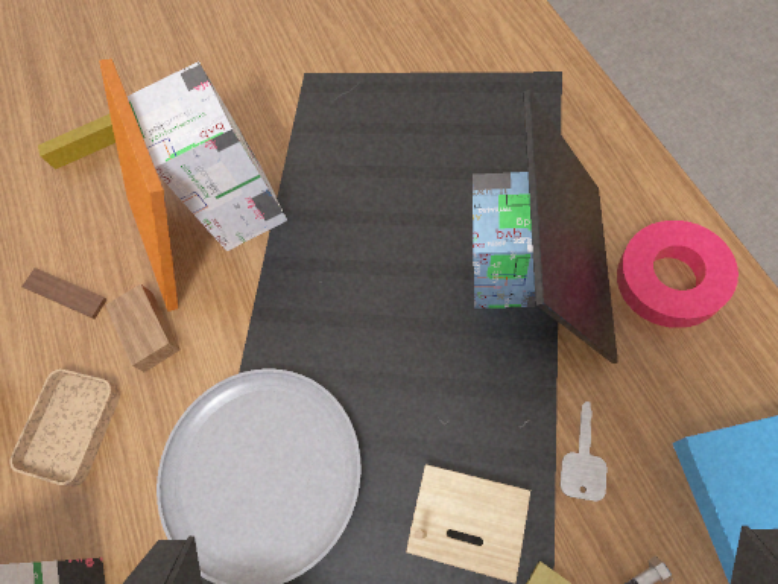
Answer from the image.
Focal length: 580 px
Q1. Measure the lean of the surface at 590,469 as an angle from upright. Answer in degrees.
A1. 90

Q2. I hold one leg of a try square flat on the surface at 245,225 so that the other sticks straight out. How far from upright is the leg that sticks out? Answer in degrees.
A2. 90

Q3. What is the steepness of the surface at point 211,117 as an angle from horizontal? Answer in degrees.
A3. 0

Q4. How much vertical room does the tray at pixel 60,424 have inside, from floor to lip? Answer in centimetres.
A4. 1.1

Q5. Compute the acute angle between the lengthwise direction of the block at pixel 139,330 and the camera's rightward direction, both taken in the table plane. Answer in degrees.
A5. 58

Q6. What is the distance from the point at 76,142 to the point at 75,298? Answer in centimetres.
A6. 14.1

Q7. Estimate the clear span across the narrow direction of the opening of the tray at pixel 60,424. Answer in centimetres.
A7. 5.0

